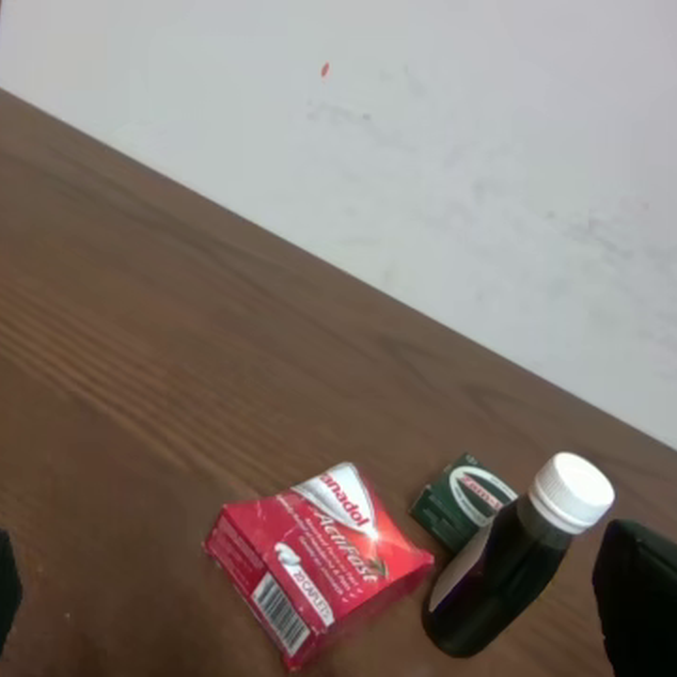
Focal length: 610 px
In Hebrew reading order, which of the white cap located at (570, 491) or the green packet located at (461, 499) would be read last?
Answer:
The green packet.
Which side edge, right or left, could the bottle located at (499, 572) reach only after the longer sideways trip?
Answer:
Left.
